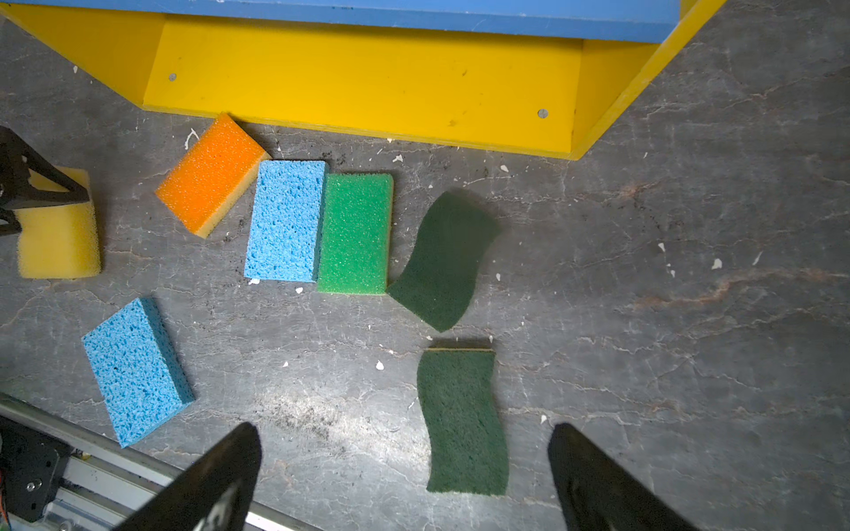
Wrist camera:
Seen from the camera, would moving leftward make the gripper's sideways miss of the wavy dark green sponge at <453, 375> worse?
yes
To close the gap between the bright green sponge at <358, 194> and the light blue sponge at <137, 369> by moving only the bright green sponge at <358, 194>, which way should the arm slide it in the image, right or left?
left
If this photo is mirrored horizontally, which side of the wavy dark green sponge at <453, 375> will the orange sponge at <214, 174> be on, left or right?
right
Which side of the light blue sponge at <137, 369>, left or right from the camera's view, is farther from the bright green sponge at <358, 194> for a hand to reach in?
left
Which of the orange sponge at <214, 174> or the wavy dark green sponge at <453, 375> would a wiper moving downward from the image's top border reach sooner?
the orange sponge
